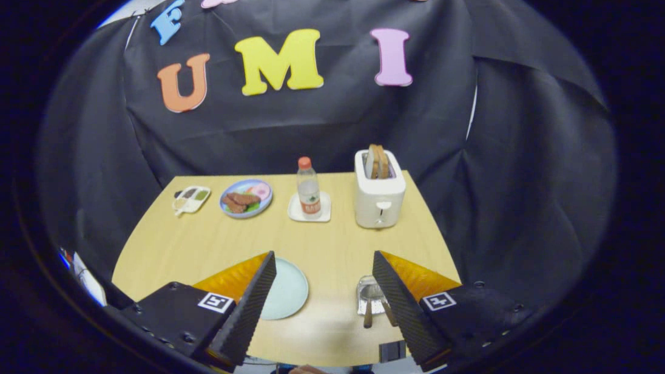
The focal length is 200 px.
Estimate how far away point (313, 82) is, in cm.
70.4
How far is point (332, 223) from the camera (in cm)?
56.8
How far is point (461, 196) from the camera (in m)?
0.799
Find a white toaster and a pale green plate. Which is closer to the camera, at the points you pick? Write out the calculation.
White toaster: pixel (379, 195), depth ~ 44.6 cm
Pale green plate: pixel (289, 290), depth ~ 37.6 cm
Compare the depths: 37.6 < 44.6
Closer: pale green plate
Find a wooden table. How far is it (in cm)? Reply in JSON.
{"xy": [332, 240], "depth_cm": 51.7}
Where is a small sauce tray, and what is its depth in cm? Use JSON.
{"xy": [192, 199], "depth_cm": 65.0}
